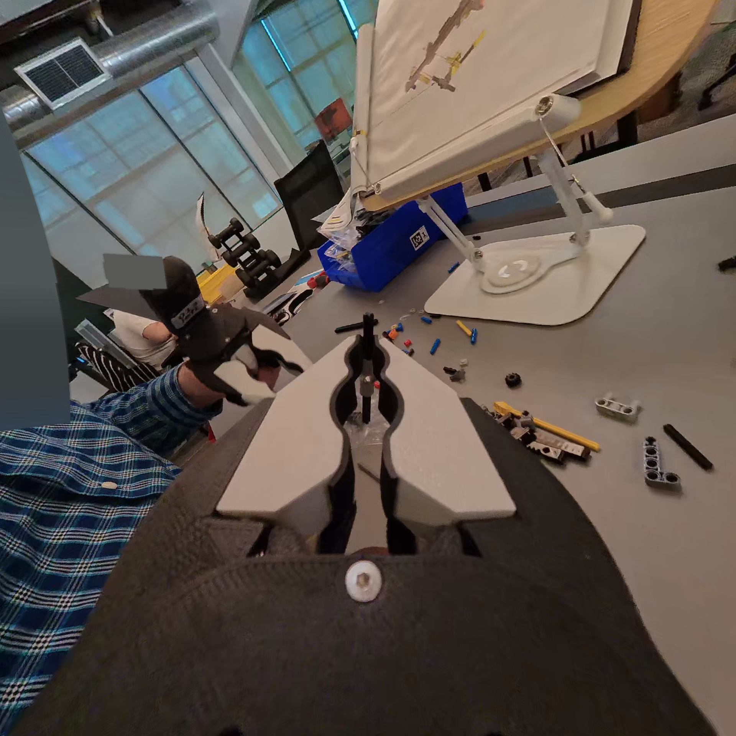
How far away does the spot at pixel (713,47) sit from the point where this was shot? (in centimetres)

About 206.5 centimetres from the camera.

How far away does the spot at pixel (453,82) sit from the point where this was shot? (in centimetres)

About 29.1 centimetres from the camera.

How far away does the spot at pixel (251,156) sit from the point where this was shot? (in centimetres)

About 476.4 centimetres from the camera.

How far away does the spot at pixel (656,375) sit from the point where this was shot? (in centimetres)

About 22.5 centimetres from the camera.

